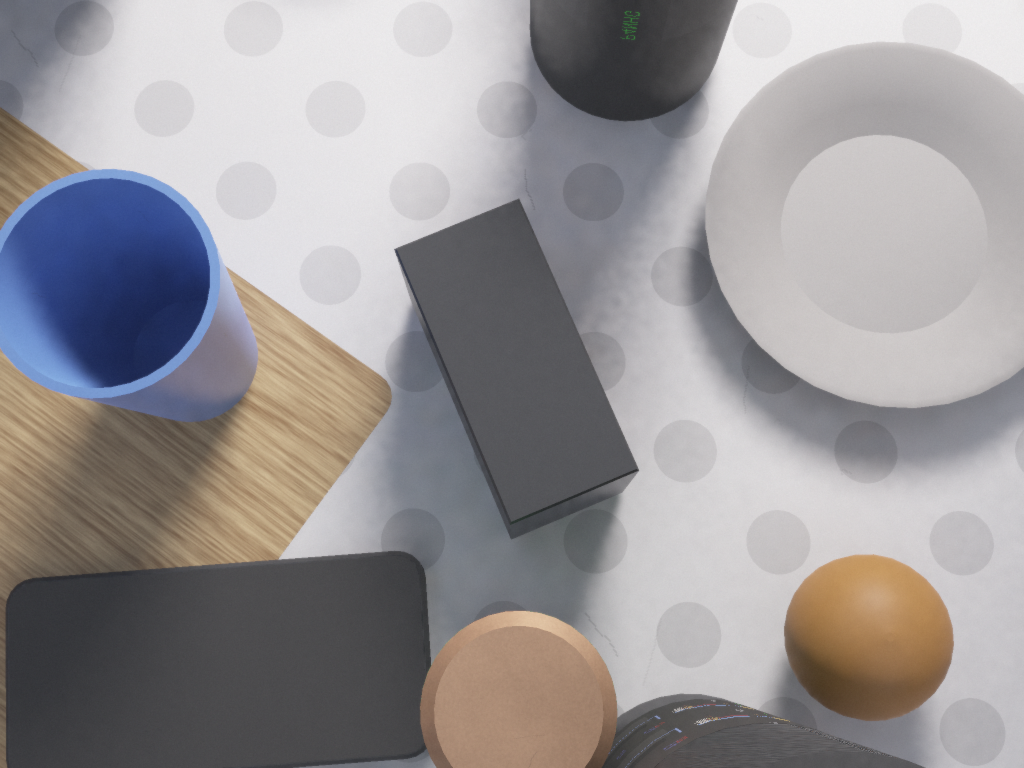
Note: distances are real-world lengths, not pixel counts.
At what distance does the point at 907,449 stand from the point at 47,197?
317 millimetres

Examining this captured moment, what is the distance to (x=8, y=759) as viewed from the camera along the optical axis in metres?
0.468

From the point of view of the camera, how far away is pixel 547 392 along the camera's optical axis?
1.404 feet

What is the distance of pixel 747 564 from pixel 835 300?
106 millimetres

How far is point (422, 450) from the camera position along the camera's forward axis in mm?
496

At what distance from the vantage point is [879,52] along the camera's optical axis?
50.4cm

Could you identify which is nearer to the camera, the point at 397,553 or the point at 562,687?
the point at 562,687

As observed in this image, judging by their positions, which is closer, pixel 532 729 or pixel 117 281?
pixel 532 729

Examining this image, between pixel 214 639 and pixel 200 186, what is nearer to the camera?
pixel 214 639

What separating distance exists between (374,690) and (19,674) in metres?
0.128

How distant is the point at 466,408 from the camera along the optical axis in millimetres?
427

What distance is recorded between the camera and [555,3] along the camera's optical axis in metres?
0.448

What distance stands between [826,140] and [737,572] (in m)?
0.172

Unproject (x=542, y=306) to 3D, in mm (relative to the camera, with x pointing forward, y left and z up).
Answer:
(433, -10, 26)

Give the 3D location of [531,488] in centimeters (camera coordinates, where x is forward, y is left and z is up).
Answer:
(42.2, -0.6, -3.4)

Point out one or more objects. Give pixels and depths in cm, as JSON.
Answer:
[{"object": "cup", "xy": [123, 298], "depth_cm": 47.6}, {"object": "ball", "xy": [868, 637], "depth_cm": 42.8}]

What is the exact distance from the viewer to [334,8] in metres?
0.529

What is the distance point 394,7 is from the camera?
52.9 centimetres
